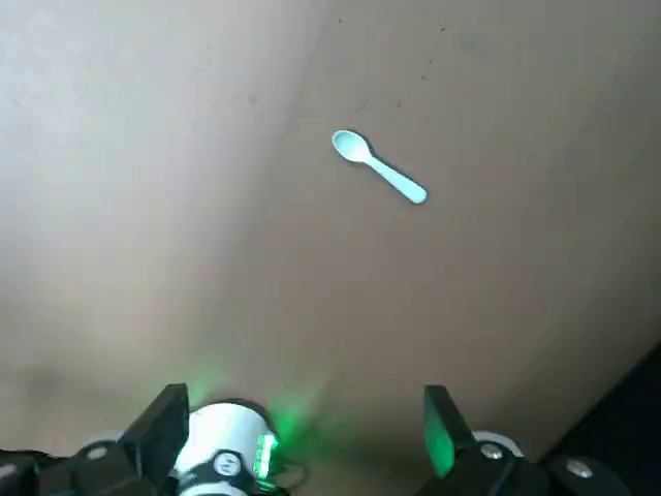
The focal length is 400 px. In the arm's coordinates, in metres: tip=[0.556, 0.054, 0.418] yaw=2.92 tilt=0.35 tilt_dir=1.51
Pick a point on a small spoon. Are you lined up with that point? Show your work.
Small spoon: pixel (377, 164)
Going straight down, the gripper lands at: (306, 152)
Error right in the picture ≈ 0.093 m
Error up in the picture ≈ -0.019 m
Picture right, in the arm's axes = (cos(yaw), sin(yaw)) = (cos(2.92), sin(2.92)) = (-0.976, 0.220)
Picture up, in the arm's axes = (-sin(yaw), cos(yaw)) = (-0.220, -0.976)
Move = error right * picture right + error up * picture up = 0.093 * (-0.976, 0.220) + (-0.019) * (-0.220, -0.976) = (-0.087, 0.039) m
Target = tip + move = (0.556, 0.054) + (-0.087, 0.039) = (0.469, 0.093) m
Distance to move = sqrt((-0.087)^2 + 0.039^2) = 0.095 m
Lined up (within 0.02 m)? 0.095 >= 0.02, so no
